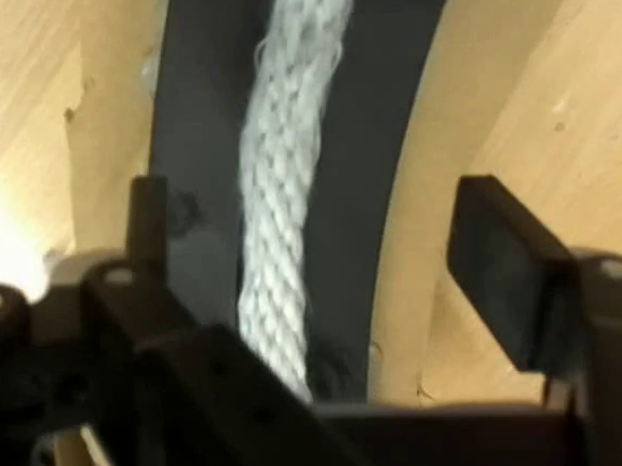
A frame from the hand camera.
Question: From the camera, how far is the curved black board at pixel (369, 108)?
Answer: 200 mm

Question: Compute the depth of the point at (546, 115) in camera coordinates.
Answer: 291 mm

Question: How much larger is the depth of the point at (472, 57) than that of the point at (134, 403)?
Answer: 125 mm

Question: I'm trying to tell which is farther from the camera, the point at (473, 370) or the point at (494, 114).
Answer: the point at (473, 370)

Question: How far from the camera would you say the point at (243, 428) is?
Answer: 84 mm

